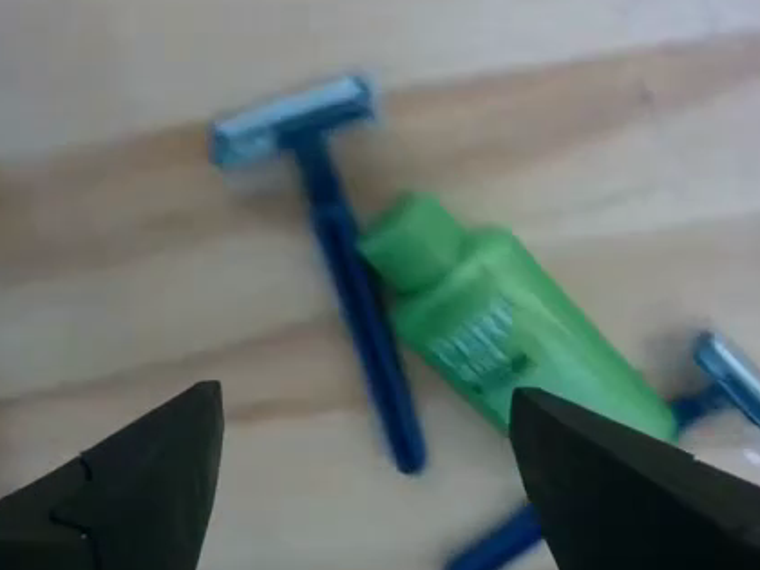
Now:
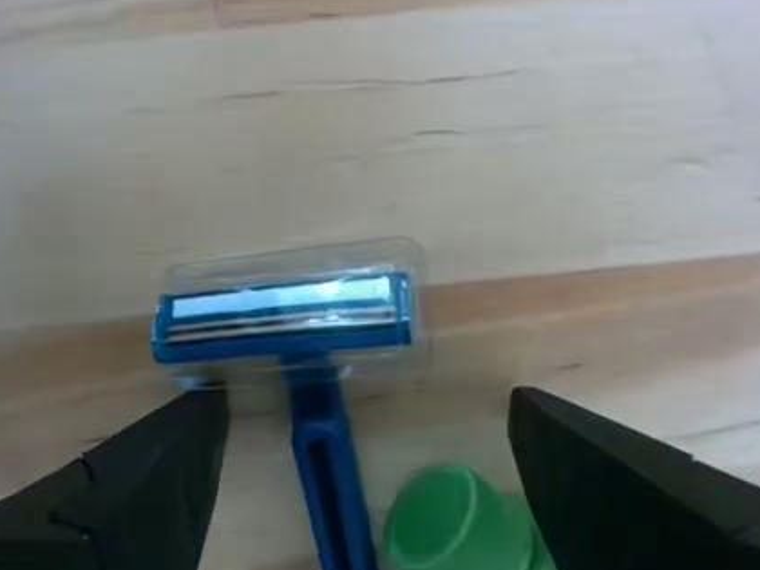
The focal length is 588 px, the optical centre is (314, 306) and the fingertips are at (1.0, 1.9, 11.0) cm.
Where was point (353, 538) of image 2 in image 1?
[363, 290]
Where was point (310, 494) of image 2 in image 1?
[330, 264]
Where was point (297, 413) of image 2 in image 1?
[313, 198]
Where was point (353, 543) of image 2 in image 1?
[364, 294]
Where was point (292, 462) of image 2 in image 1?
[315, 243]
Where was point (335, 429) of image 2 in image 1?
[342, 214]
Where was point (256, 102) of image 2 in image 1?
out of view
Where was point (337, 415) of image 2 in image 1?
[341, 199]
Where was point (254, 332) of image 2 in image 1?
[272, 126]
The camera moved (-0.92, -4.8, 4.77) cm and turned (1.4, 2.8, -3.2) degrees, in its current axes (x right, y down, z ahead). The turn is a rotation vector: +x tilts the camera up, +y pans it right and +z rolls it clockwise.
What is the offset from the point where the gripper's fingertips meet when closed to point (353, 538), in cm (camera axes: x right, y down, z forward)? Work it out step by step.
Same point in image 1: (363, 290)
Lens distortion: small
Corrected for the turn = (363, 290) rotated by (-1.4, -2.8, 3.2) degrees = (335, 306)
Parallax in y = 306 − 538 = -232 px
Pixels from centre = 306 − 306 = 0 px
Depth = (focal length × move down − pixels from centre × move ahead) ÷ parallax = (588 × (-4.8) − 0 × 4.77) ÷ (-232) = (-2822.4 − 0) ÷ (-232) = -2822.4 ÷ (-232) = 12.2 cm
Right of the camera = (x − centre x) × depth ÷ focal length = (353 − 314) × 12.2 ÷ 588 = 0.8 cm
Down from the camera = (y − centre y) × depth ÷ focal length = (538 − 306) × 12.2 ÷ 588 = 4.8 cm
From the fingertips = (right, down, depth) − fingertips = (0.8, 4.8, 12.2) − (1.0, 1.9, 11.0) = (-0.2, 2.9, 1.2) cm
If I closed now, would that point be between the fingertips? no
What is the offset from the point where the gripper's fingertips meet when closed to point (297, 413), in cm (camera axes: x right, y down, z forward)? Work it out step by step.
Same point in image 1: (313, 198)
Lens distortion: small
Corrected for the turn = (313, 198) rotated by (-1.4, -2.8, 3.2) degrees = (290, 212)
Parallax in y = 212 − 413 = -201 px
Pixels from centre = 212 − 306 = -94 px
Depth = (focal length × move down − pixels from centre × move ahead) ÷ parallax = (588 × (-4.8) − (-94) × 4.77) ÷ (-201) = (-2822.4 − (-448.38)) ÷ (-201) = -2374.02 ÷ (-201) = 11.8 cm
Right of the camera = (x − centre x) × depth ÷ focal length = (297 − 314) × 11.8 ÷ 588 = -0.3 cm
Down from the camera = (y − centre y) × depth ÷ focal length = (413 − 306) × 11.8 ÷ 588 = 2.1 cm
From the fingertips = (right, down, depth) − fingertips = (-0.3, 2.1, 11.8) − (1.0, 1.9, 11.0) = (-1.3, 0.2, 0.8) cm
If I closed now, would that point be between the fingertips? maybe
